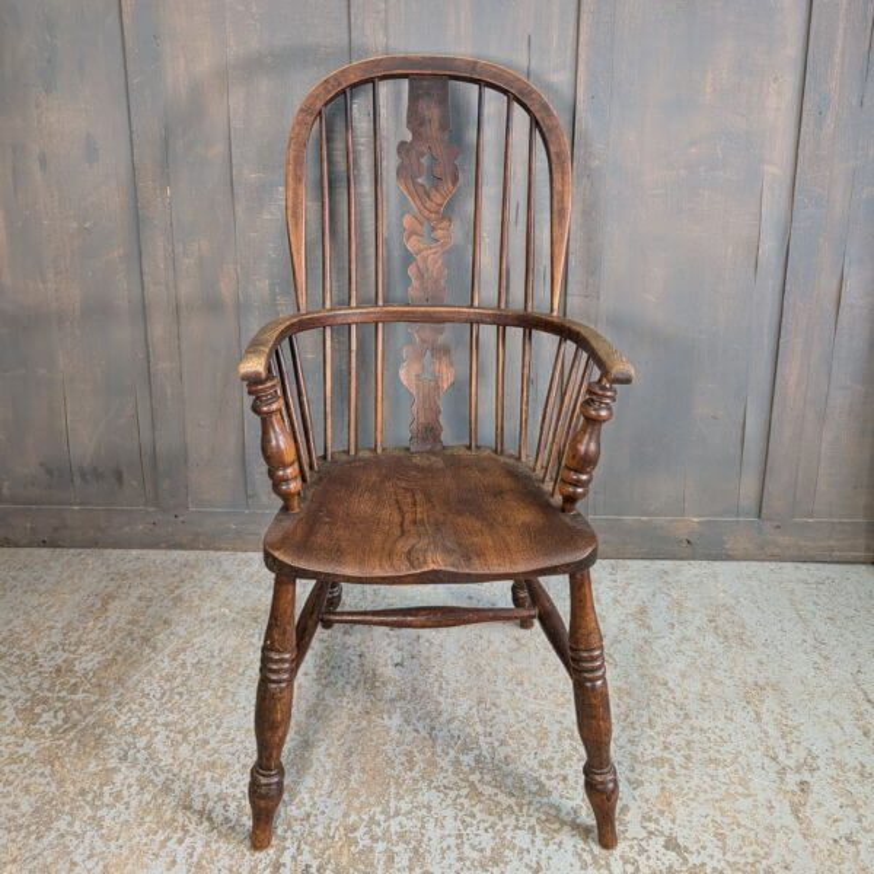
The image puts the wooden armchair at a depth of 1.98 meters.
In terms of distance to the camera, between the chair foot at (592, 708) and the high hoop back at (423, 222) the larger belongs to the high hoop back.
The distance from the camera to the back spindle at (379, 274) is 2.17 meters.
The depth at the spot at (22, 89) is 2.39 meters.
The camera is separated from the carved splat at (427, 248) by 2.17 meters.
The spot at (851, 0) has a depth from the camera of 2.30 meters.
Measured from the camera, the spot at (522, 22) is 2.33 meters away.
